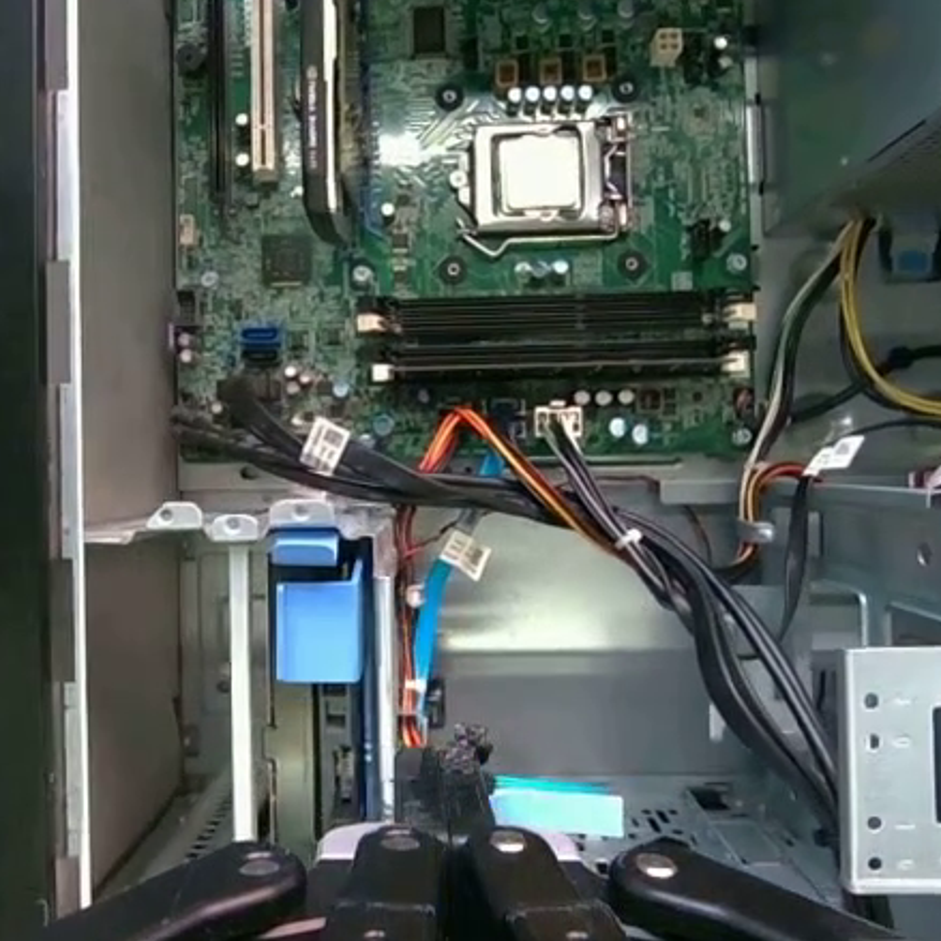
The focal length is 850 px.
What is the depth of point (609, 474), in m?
0.363
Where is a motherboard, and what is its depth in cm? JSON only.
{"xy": [464, 140], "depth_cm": 36.1}
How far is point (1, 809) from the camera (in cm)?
20.8
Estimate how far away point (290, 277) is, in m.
0.364
